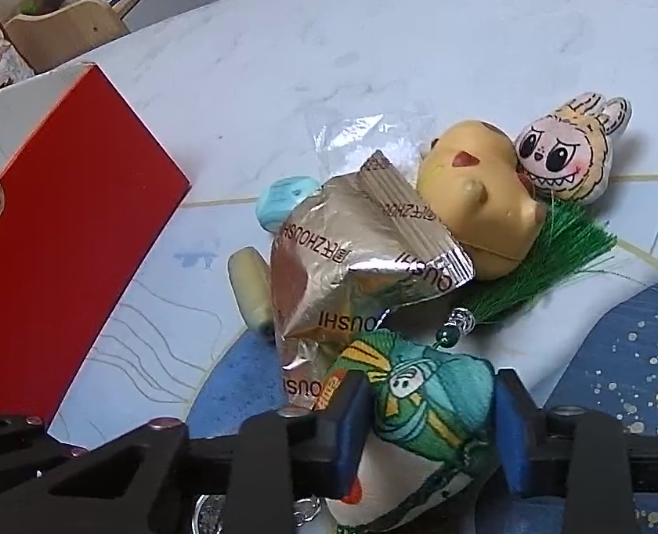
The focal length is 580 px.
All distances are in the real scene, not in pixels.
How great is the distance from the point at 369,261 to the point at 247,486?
0.138m

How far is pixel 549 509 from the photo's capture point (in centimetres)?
17.1

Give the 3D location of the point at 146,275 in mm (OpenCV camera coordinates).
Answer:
(-113, 6, 350)

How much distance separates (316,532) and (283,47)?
0.377m

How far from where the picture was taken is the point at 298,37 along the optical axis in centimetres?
45.3

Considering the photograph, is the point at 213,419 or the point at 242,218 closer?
the point at 213,419

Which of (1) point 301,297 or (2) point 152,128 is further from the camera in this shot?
(2) point 152,128

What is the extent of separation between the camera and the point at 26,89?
385mm

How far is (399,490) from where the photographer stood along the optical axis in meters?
0.139

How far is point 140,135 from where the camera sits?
34.6cm

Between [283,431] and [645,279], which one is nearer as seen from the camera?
[283,431]

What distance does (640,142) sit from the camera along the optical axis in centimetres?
24.0

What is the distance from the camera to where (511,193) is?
204 millimetres

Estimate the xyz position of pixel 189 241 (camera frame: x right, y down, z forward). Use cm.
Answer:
(-8.5, -1.5, 34.8)

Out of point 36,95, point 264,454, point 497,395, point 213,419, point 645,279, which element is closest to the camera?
point 264,454

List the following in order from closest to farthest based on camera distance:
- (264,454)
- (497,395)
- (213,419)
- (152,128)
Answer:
(264,454), (497,395), (213,419), (152,128)

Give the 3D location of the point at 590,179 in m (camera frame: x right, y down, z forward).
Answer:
(0.104, -0.035, 0.217)

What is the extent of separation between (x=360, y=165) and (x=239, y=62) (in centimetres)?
25.4

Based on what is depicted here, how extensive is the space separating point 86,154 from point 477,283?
0.232 metres

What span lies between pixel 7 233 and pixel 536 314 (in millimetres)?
267

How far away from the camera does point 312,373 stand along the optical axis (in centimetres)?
21.8

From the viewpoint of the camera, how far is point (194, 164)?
1.315 ft

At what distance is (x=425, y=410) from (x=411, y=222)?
0.097 meters
